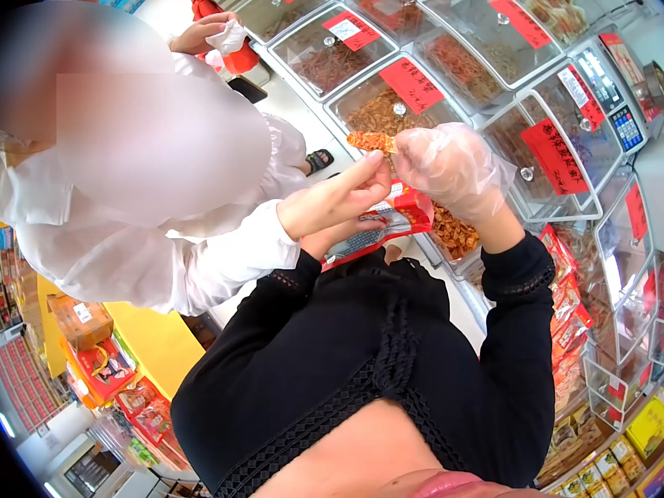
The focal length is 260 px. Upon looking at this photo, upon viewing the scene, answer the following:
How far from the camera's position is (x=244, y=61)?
0.845 m

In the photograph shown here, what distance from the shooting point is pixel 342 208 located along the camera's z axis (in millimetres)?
240

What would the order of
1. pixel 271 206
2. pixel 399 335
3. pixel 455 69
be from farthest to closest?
pixel 455 69, pixel 271 206, pixel 399 335

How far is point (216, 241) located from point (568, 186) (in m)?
0.616

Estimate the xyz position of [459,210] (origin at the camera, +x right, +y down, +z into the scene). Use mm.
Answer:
(132, -40, 241)

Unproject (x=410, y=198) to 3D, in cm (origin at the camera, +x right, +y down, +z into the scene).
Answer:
(12.0, -7.8, 37.4)

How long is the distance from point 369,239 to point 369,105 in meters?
0.486

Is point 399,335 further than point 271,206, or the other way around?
point 271,206

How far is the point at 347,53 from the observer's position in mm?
695

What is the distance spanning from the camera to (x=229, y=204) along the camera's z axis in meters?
0.391

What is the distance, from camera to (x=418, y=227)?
1.350 feet

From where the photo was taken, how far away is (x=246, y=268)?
0.269m

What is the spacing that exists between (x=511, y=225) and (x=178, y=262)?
0.391m

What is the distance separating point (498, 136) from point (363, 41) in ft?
1.510

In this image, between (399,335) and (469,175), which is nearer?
(469,175)

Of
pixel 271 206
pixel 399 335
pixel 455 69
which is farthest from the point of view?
pixel 455 69

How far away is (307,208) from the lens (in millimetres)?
233

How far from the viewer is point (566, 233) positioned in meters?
0.522

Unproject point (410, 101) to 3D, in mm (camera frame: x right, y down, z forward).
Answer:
(194, -377, 554)

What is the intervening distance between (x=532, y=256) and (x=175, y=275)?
43.0 centimetres

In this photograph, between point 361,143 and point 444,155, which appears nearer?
point 444,155

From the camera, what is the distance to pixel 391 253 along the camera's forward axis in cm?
119.4

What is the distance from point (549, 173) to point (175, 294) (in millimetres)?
674
